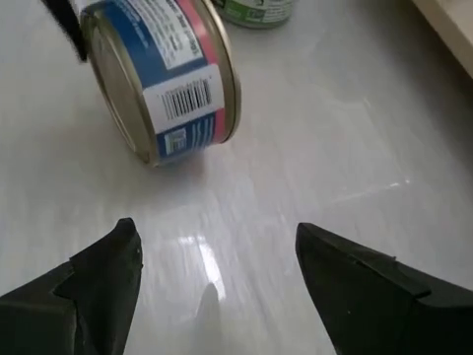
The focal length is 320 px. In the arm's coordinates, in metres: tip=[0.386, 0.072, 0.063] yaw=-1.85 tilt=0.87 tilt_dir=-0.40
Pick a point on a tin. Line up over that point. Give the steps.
Tin: at (155, 47)
Where the gripper would land: (199, 274)
Offset right in the image ≈ -0.029 m
Offset up in the image ≈ 0.060 m
Image right, in the arm's axes = (cos(yaw), sin(yaw)) = (cos(-1.85), sin(-1.85)) = (-0.276, -0.961)
Image up, in the arm's axes = (-sin(yaw), cos(yaw)) = (0.961, -0.276)
Move = offset right * image right + offset up * image up = -0.029 * (-0.276, -0.961) + 0.060 * (0.961, -0.276) = (0.066, 0.011) m
New position = tip + move = (0.386, 0.072) + (0.066, 0.011) = (0.452, 0.083) m
Distance to move = sqrt(0.066^2 + 0.011^2) = 0.067 m
Lined up before the move (within 0.02 m)? 0.067 >= 0.02, so no
